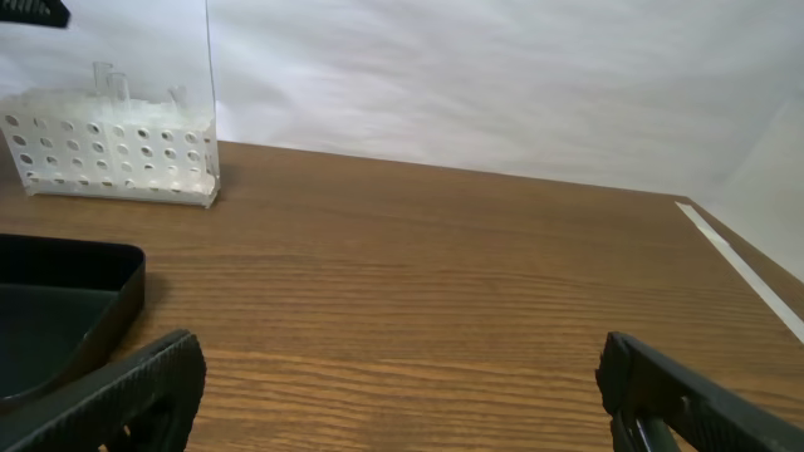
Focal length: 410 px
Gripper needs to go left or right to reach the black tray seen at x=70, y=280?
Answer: Left
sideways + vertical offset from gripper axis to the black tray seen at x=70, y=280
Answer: Left by 0.262 m and down by 0.113 m
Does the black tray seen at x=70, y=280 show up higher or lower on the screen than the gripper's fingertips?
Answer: Higher
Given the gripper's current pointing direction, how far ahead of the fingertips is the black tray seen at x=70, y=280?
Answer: Approximately 0.185 m
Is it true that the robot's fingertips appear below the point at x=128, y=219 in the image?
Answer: Yes
